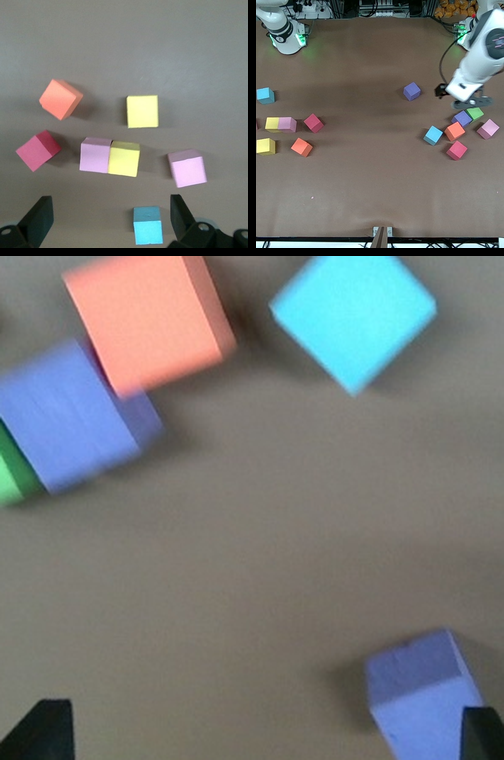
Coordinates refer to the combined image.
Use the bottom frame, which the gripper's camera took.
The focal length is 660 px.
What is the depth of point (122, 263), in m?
0.321
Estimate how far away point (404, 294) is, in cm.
32.4
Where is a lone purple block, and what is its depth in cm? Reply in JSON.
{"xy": [426, 703], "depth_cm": 39.1}
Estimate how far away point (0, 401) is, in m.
0.343
